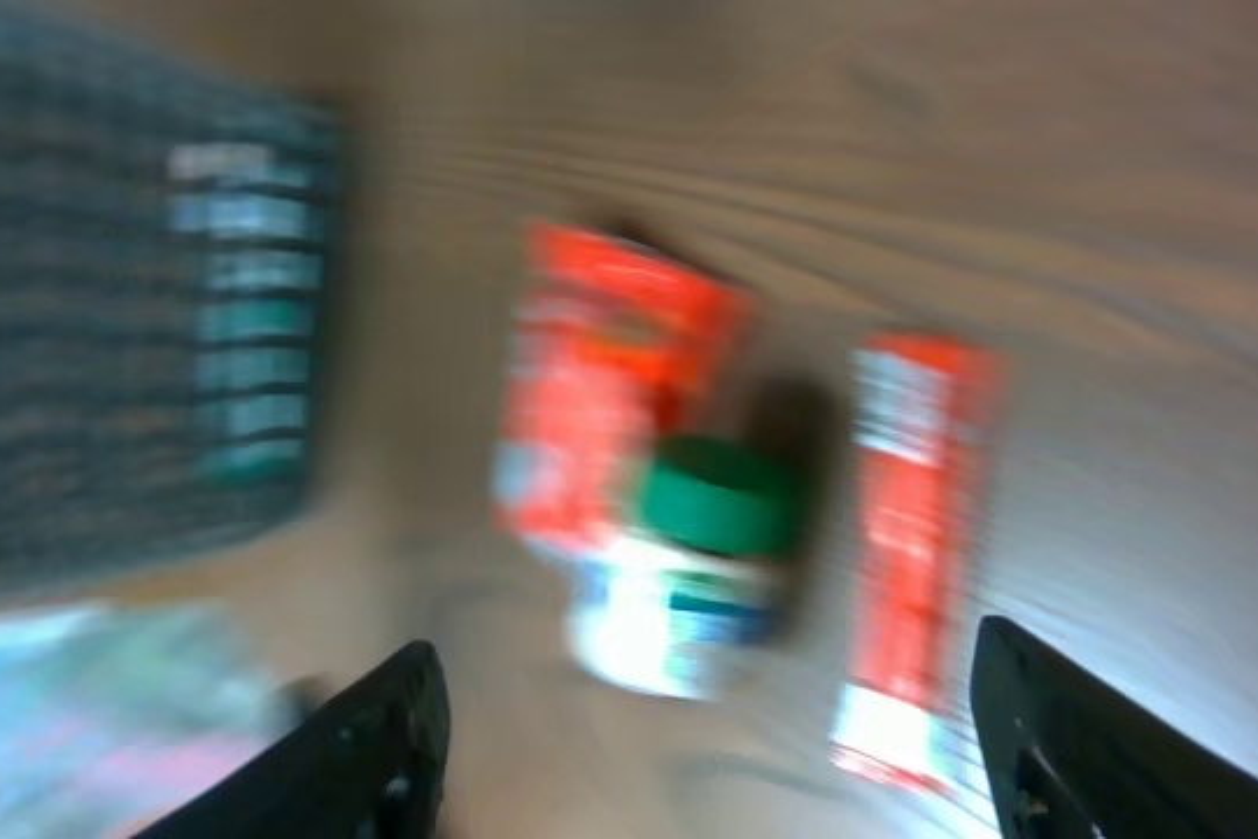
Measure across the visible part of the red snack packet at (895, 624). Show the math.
True span ≈ 16.2 cm
Endpoints: (876, 779), (931, 337)
Span in the image = √((931 − 876)² + (779 − 337)²) = 445 px
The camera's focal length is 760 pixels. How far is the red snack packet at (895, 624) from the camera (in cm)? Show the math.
Distance from the camera = focal length × true span / span in the image = 760 × 16.2 / 445 = 27.7 cm
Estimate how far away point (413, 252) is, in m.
0.54
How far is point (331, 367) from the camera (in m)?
0.62
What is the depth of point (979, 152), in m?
0.25
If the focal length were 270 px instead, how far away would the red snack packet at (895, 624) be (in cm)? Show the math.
Distance from the camera = focal length × true span / span in the image = 270 × 16.2 / 445 = 9.8 cm
